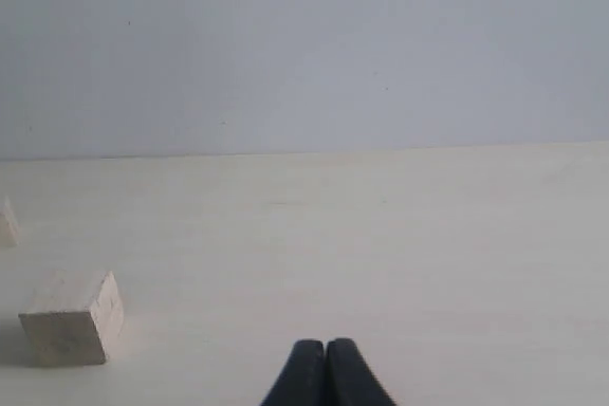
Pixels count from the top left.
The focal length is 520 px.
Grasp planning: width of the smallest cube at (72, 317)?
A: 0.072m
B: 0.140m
A: 0.072m
